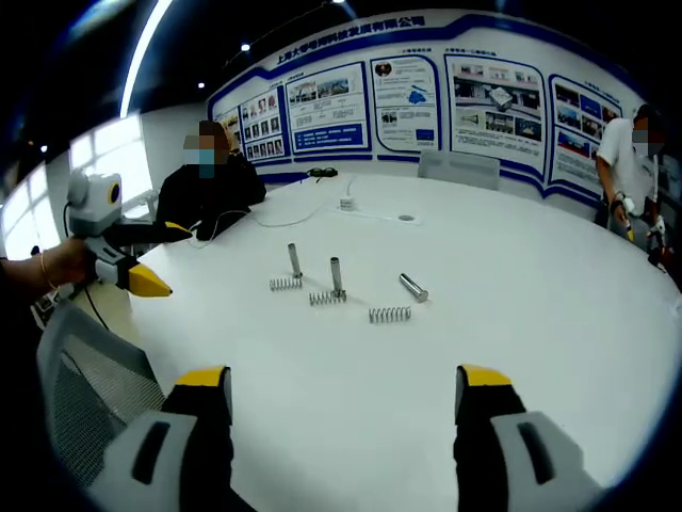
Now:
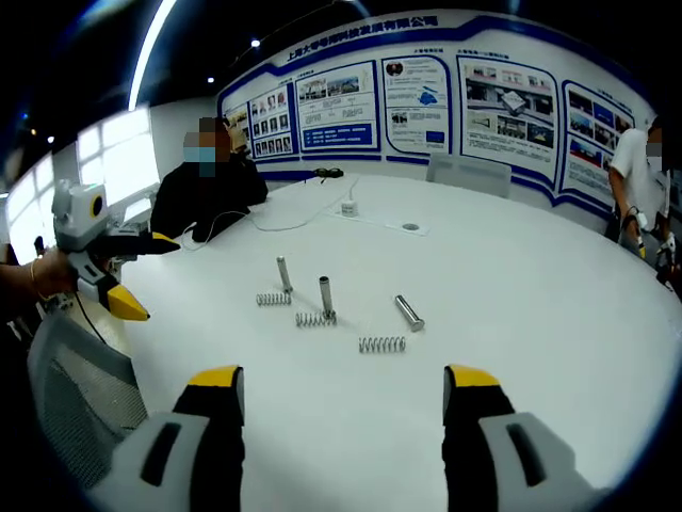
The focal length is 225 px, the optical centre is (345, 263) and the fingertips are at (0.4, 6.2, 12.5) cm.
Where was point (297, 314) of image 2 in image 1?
[310, 293]
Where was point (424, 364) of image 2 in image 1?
[430, 337]
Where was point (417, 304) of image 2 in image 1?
[419, 279]
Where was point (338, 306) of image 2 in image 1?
[346, 286]
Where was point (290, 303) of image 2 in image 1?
[301, 286]
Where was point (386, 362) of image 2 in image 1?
[394, 332]
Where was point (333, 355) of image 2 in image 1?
[343, 330]
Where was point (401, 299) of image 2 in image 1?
[405, 277]
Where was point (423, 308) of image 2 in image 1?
[425, 284]
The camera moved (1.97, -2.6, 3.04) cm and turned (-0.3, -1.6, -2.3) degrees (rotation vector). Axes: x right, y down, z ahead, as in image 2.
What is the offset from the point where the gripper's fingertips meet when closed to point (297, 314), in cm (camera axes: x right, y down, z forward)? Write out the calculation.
Match in image 1: (310, 293)
Lens distortion: small
Without the rotation = (310, 293) rotated by (0.3, 1.6, 2.3) degrees = (315, 290)
Disparity in y = 290 − 314 = -24 px
Pixels from centre = 290 − 263 = 27 px
Depth = (focal length × move down − pixels from centre × move ahead) / disparity = (225 × (-2.6) − 27 × 3.04) / (-24) = (-585 − 82.08) / (-24) = -667.08 / (-24) = 27.8 cm
Right of the camera = (x − centre x) × depth / focal length = (297 − 345) × 27.8 / 225 = -5.9 cm
Down from the camera = (y − centre y) × depth / focal length = (314 − 263) × 27.8 / 225 = 6.3 cm
Offset = (right, down, depth) − fingertips = (-5.9, 6.3, 27.8) − (0.4, 6.2, 12.5) = (-6.3, 0.1, 15.3) cm
Between the fingers? no
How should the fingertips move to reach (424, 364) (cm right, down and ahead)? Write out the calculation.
Match in image 1: (430, 337)
Lens distortion: too large to triangulate
Depth ≈ 21.3 cm
Right of the camera ≈ 8.5 cm
Down from the camera ≈ 10.8 cm
Offset = (right, down, depth) − fingertips = (8.5, 10.8, 21.3) − (0.4, 6.2, 12.5) = (8.1, 4.6, 8.8) cm
Between the fingers? no
